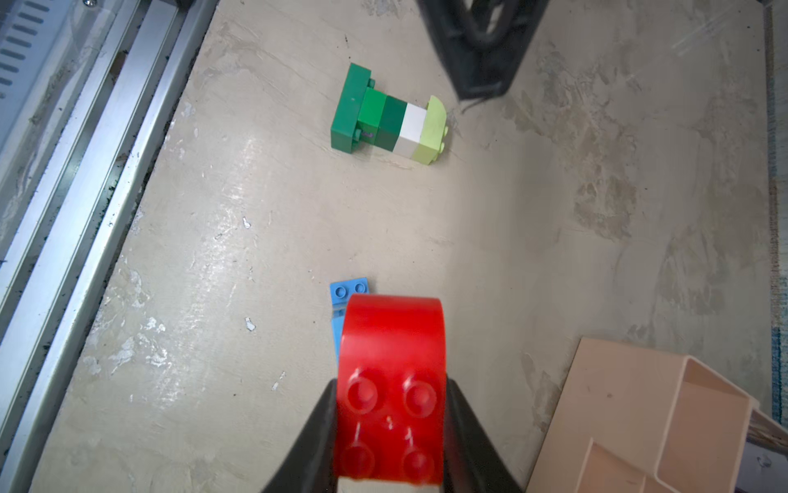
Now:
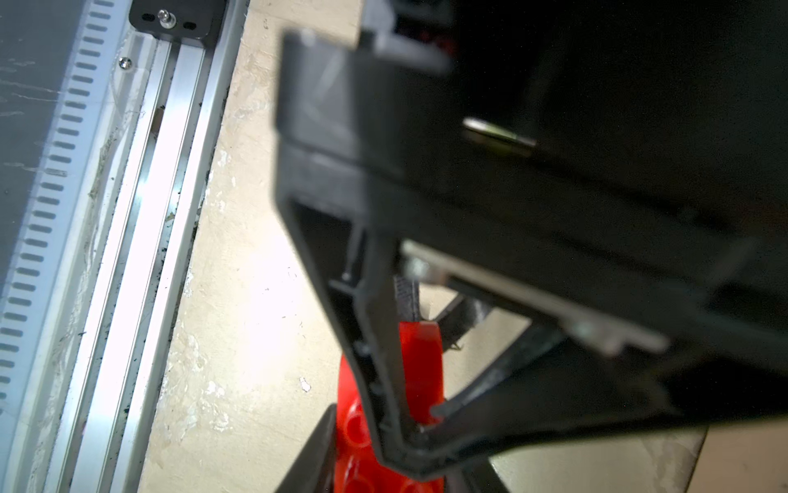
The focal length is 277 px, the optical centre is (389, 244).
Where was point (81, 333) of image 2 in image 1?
[2, 261]
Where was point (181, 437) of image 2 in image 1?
[111, 371]
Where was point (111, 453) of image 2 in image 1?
[22, 391]
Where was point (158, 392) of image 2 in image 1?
[89, 327]
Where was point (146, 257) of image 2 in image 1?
[91, 193]
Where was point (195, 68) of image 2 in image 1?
[165, 23]
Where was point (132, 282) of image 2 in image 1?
[71, 215]
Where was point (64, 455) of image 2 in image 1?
out of view
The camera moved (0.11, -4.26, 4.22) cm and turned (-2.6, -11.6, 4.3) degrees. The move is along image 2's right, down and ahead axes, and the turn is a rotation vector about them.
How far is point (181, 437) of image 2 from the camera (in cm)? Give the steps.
Match in image 1: (111, 371)
Lens distortion: small, but non-square pixels can throw off triangulation
Depth by eye: about 21.6 cm
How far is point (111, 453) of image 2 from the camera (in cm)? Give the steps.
Match in image 1: (22, 391)
Lens distortion: small, but non-square pixels can throw off triangulation
Depth by eye: about 21.6 cm
